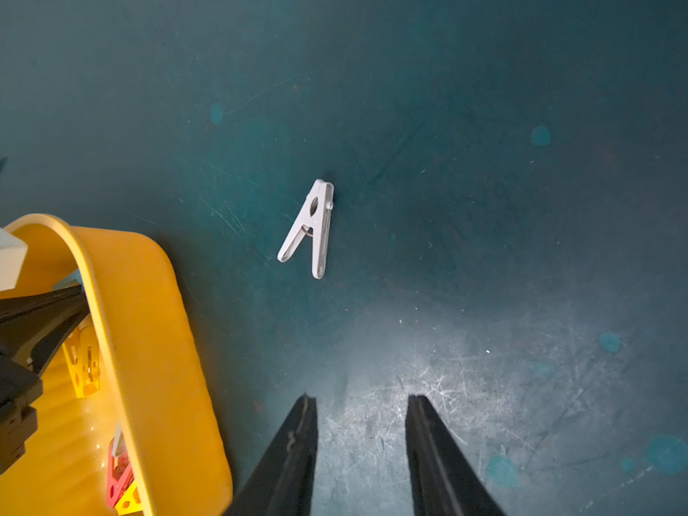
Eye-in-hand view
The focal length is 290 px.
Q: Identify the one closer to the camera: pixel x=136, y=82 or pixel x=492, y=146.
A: pixel x=492, y=146
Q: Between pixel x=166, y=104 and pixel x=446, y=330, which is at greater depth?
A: pixel x=166, y=104
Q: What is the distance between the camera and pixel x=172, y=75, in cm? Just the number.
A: 22.6
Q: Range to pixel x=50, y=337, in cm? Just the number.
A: 21.6
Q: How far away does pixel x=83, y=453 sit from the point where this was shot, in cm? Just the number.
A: 25.7
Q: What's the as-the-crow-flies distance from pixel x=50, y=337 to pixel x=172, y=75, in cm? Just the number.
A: 20.6
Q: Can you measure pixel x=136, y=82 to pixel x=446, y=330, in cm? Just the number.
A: 29.6
